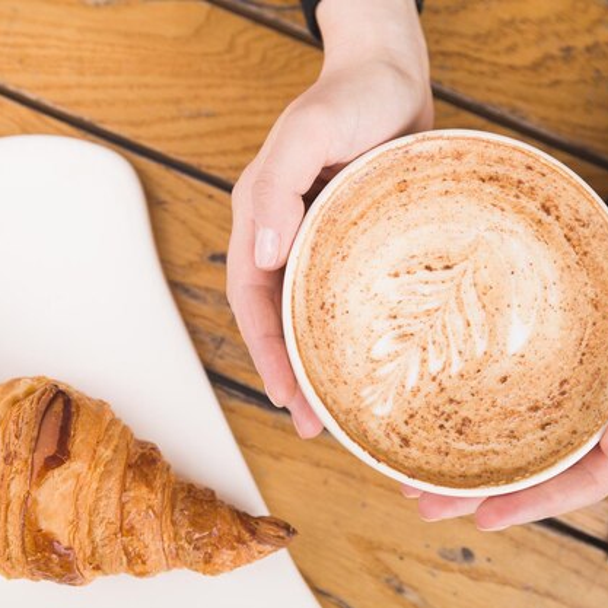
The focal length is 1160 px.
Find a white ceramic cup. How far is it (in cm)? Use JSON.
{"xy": [301, 365], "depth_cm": 36.9}
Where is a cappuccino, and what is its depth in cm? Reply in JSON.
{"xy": [464, 309], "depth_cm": 37.4}
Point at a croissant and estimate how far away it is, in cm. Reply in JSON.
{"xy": [45, 477], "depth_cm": 39.9}
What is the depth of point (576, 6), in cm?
47.5
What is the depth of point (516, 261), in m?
0.38
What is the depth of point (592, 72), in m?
0.47
